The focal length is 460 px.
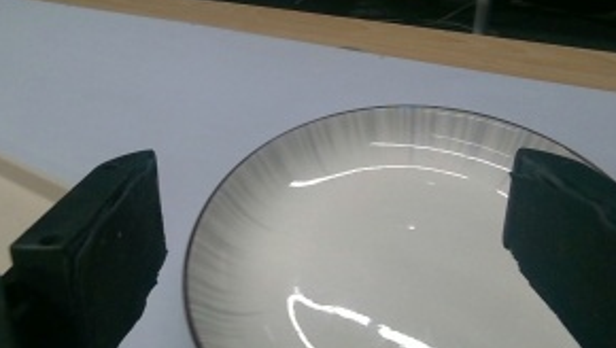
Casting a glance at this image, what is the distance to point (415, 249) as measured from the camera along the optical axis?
8.65 inches

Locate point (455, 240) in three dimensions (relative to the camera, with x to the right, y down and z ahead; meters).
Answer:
(0.069, 0.031, 0.221)

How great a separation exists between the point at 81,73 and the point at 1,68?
9.3cm

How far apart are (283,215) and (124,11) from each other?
0.426 m

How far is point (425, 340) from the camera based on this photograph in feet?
0.613

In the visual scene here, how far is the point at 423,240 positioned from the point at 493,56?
225mm

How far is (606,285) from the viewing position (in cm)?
7.3

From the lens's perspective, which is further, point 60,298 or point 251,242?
point 251,242

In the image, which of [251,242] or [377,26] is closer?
[251,242]

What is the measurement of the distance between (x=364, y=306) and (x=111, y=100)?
259mm

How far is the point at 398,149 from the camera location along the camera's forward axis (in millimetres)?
253

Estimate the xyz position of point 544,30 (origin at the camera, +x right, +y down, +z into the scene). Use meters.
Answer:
(0.843, -0.512, 1.636)

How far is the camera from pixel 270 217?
0.229 metres

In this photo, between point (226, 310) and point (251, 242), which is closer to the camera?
point (226, 310)

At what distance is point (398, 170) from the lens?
25.2cm

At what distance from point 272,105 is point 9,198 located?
6.88 inches

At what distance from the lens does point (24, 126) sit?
1.100 feet

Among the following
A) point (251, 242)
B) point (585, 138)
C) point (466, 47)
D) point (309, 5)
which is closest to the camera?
point (251, 242)

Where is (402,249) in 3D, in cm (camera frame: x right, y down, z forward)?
(4.4, 3.5, 22.0)

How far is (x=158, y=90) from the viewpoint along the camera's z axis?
1.166 ft

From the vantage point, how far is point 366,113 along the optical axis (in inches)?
9.90

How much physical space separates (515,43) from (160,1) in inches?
16.09

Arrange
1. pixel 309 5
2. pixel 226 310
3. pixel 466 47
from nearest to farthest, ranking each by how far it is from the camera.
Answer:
pixel 226 310 → pixel 466 47 → pixel 309 5
